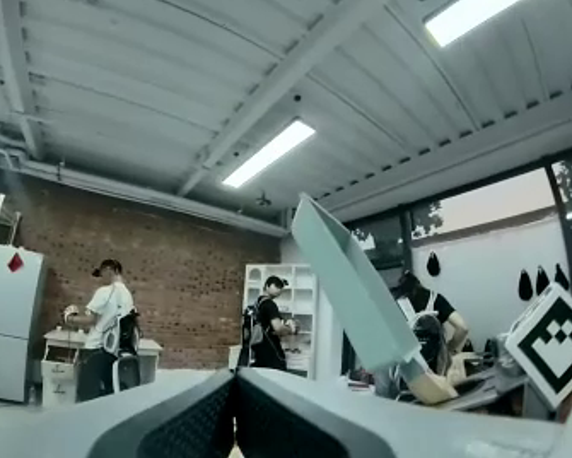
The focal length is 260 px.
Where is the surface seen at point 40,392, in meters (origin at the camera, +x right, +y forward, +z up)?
(-2.597, 1.710, -1.785)

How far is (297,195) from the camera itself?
395.5 cm

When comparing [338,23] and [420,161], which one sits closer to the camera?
[338,23]

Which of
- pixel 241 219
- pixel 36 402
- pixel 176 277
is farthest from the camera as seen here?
pixel 241 219

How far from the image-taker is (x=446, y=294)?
282.0cm

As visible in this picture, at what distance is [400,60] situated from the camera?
1.742 metres

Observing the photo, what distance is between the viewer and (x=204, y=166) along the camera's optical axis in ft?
9.022

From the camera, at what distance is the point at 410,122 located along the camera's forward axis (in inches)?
93.87

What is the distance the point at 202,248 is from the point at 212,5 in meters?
3.090

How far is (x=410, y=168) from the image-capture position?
3000 millimetres

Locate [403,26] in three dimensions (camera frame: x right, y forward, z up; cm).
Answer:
(83.2, 146.7, 134.8)

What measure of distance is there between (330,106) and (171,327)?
10.742ft

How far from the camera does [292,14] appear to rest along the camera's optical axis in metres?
1.424

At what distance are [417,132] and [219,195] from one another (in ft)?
9.094

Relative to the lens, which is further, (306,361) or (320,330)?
(320,330)

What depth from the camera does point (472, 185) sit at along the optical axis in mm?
2868

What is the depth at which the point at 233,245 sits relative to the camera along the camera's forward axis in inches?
161.60

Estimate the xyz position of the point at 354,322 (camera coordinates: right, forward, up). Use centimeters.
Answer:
(6.5, 23.2, -8.6)

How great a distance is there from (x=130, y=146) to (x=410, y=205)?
3.623 m

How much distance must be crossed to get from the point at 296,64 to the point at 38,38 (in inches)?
77.62

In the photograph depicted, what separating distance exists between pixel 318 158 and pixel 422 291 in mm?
1902

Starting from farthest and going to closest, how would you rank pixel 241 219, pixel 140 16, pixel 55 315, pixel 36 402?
pixel 241 219 > pixel 55 315 > pixel 36 402 > pixel 140 16

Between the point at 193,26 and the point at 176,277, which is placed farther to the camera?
the point at 176,277
